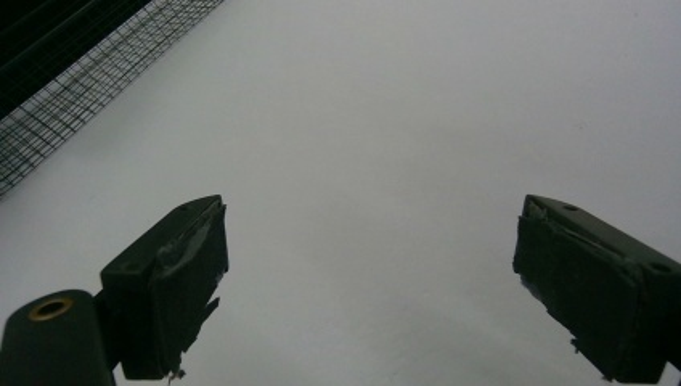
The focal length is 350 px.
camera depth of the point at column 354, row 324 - 170 mm
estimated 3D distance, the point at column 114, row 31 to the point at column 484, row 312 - 564 mm
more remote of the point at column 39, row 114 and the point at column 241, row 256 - the point at column 39, row 114
